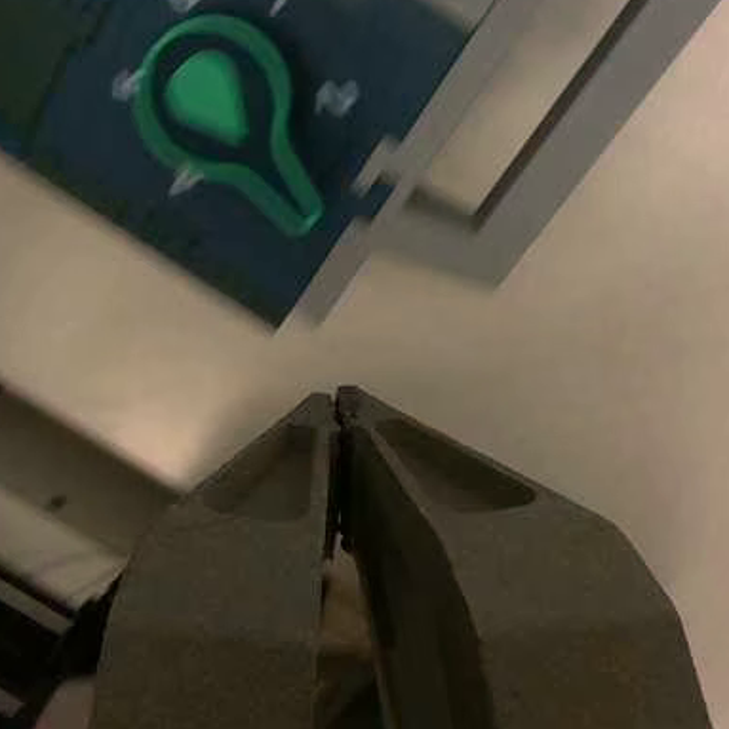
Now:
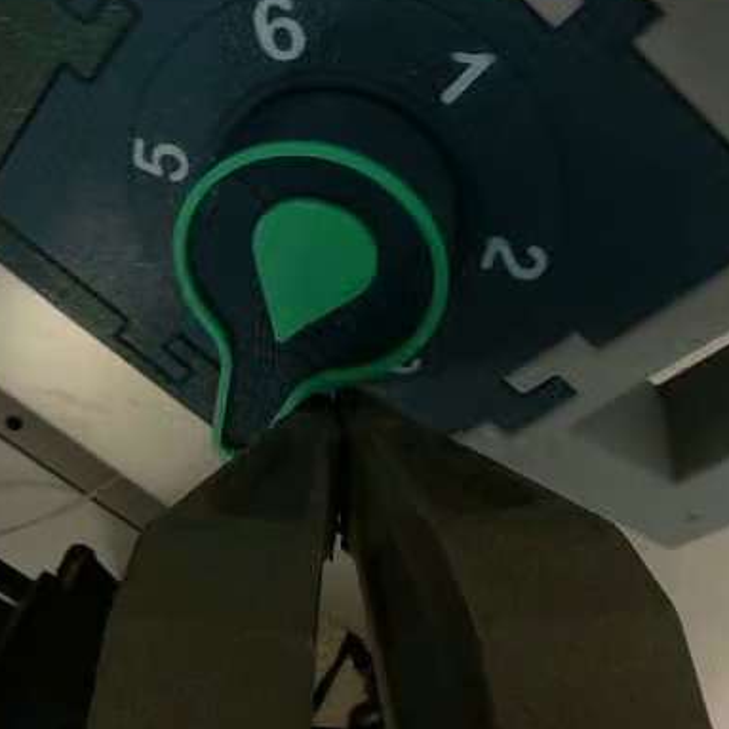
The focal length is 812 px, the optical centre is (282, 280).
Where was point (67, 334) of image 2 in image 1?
[95, 341]
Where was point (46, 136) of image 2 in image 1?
[67, 87]
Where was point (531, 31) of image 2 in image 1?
out of view
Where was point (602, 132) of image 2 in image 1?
[360, 6]
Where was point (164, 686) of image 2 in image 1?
on the gripper
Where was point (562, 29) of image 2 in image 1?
out of view
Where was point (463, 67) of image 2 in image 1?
out of view
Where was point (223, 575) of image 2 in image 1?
on the gripper
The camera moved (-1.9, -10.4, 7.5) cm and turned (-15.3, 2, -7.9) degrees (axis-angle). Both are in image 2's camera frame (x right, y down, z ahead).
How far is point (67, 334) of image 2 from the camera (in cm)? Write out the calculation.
In image 1: (95, 341)
Lens distortion: small
With the camera's turn undone = (95, 341) rotated by (15.3, -2, 7.9) degrees = (69, 93)
Disparity in y = 93 - 334 = -241 px
Pixels from centre = 93 - 280 = -187 px
Depth = (focal length * move down - pixels from centre * move ahead) / disparity = (812 * (-10.4) - (-187) * 7.5) / (-241) = (-8444.8 - (-1402.5)) / (-241) = -7042.3 / (-241) = 29.2 cm
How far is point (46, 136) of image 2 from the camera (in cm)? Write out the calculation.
In image 1: (67, 87)
Lens distortion: small
With the camera's turn undone = (67, 87) rotated by (15.3, -2, 7.9) degrees = (58, -202)
Disparity in y = -202 - 136 = -338 px
Pixels from centre = -202 - 280 = -482 px
Depth = (focal length * move down - pixels from centre * move ahead) / disparity = (812 * (-10.4) - (-482) * 7.5) / (-338) = (-8444.8 - (-3615)) / (-338) = -4829.8 / (-338) = 14.3 cm
